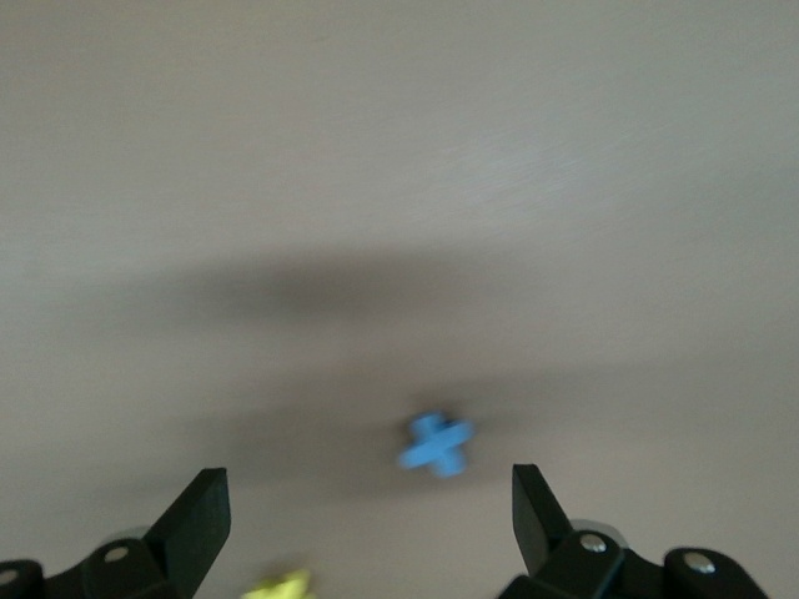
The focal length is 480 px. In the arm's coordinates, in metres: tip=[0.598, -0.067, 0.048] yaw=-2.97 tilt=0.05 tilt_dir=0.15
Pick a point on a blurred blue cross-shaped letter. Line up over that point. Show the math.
Blurred blue cross-shaped letter: pixel (436, 444)
Going straight down, the gripper lands at: (382, 420)
Offset right in the picture ~ 0.024 m
Offset up in the picture ~ -0.008 m
Picture right, in the arm's axes = (cos(yaw), sin(yaw)) = (cos(-2.97), sin(-2.97)) = (-0.985, -0.171)
Picture up, in the arm's axes = (-sin(yaw), cos(yaw)) = (0.171, -0.985)
Move = offset right * picture right + offset up * picture up = 0.024 * (-0.985, -0.171) + (-0.008) * (0.171, -0.985) = (-0.025, 0.004) m
New position = tip + move = (0.598, -0.067) + (-0.025, 0.004) = (0.573, -0.063) m
Length of the move = sqrt((-0.025)**2 + 0.004**2) = 0.025 m
Already lined up (within 0.02 m)? 0.025 >= 0.02, so no
